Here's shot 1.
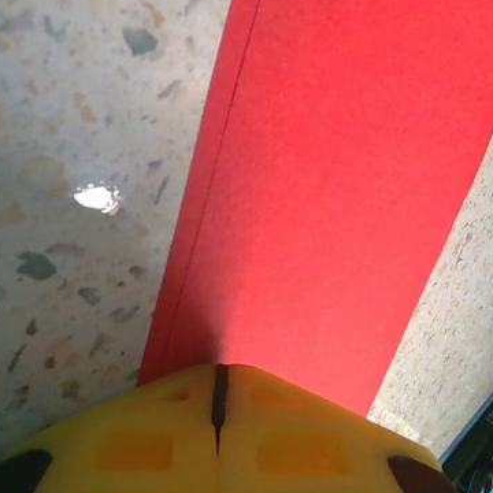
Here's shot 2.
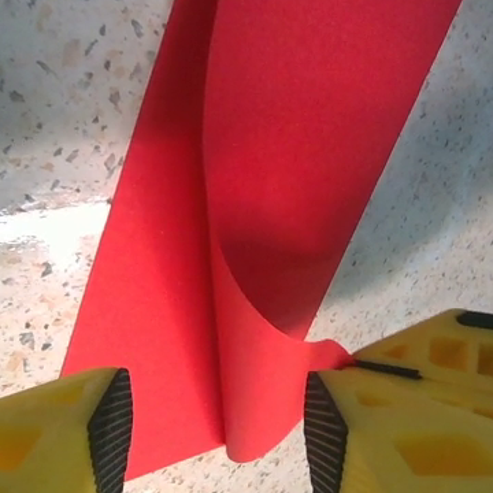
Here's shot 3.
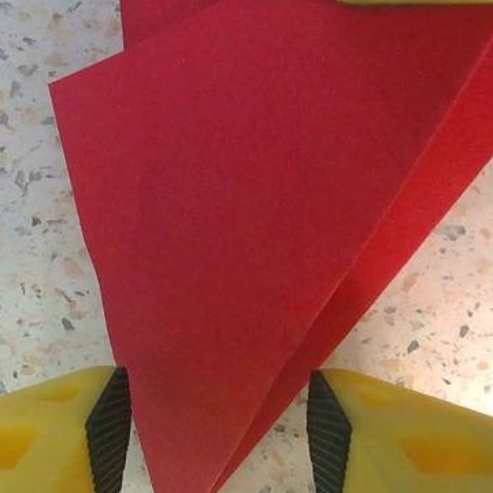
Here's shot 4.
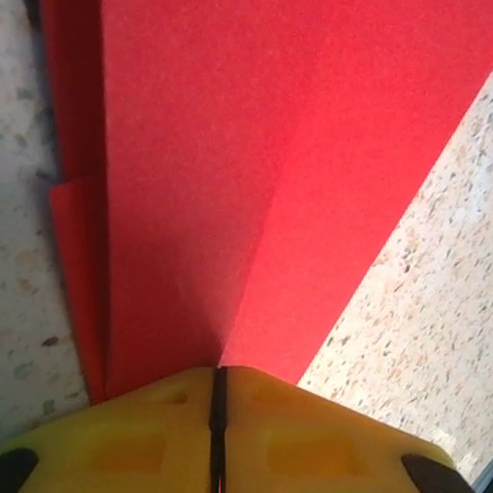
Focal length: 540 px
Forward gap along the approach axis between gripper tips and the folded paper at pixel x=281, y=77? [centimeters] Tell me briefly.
0.9 centimeters in the pointing direction.
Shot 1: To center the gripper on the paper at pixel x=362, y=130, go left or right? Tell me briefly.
right
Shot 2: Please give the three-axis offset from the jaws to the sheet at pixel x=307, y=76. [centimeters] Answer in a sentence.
Go 2.3 centimeters right, 3.7 centimeters up and 7.6 centimeters forward.
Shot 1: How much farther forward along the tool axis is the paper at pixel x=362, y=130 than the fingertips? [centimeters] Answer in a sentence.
That'd be 2.1 centimeters.
